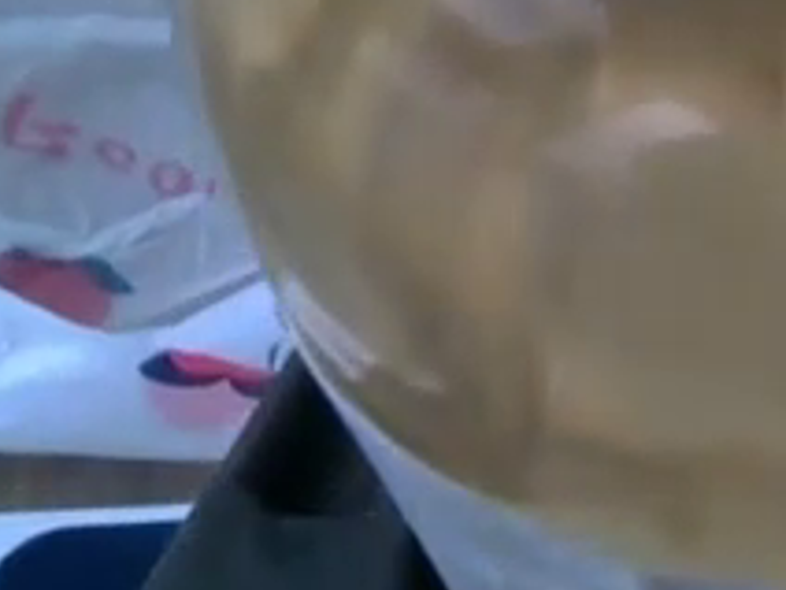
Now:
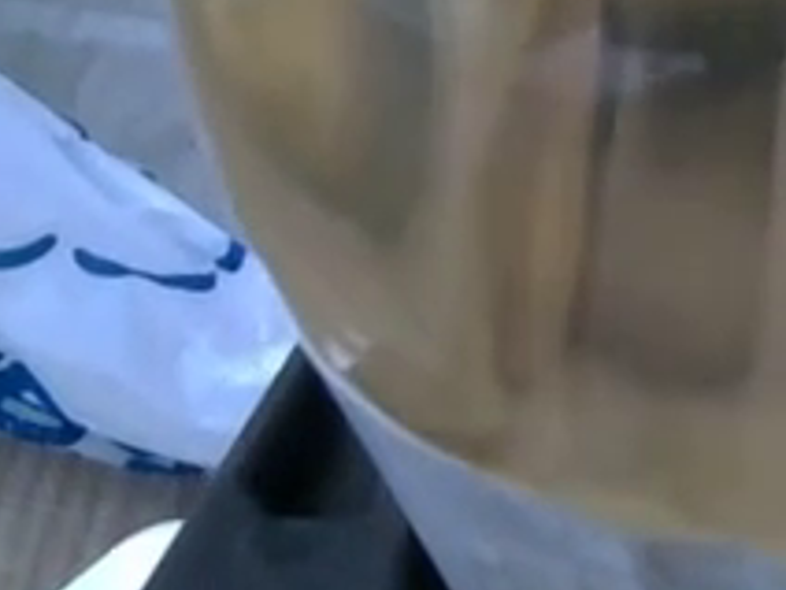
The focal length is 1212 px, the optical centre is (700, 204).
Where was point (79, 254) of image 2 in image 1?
out of view
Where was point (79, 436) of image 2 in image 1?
out of view
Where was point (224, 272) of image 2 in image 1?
out of view
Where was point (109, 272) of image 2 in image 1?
out of view
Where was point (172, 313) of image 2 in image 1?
out of view
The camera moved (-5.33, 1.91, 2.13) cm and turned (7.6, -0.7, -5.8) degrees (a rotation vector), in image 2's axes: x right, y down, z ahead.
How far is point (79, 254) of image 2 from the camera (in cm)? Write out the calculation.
Same point in image 1: out of view, so can't triangulate
Estimated depth ≈ 16.4 cm
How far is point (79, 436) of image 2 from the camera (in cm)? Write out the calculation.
Same point in image 1: out of view, so can't triangulate
Estimated depth ≈ 19.2 cm
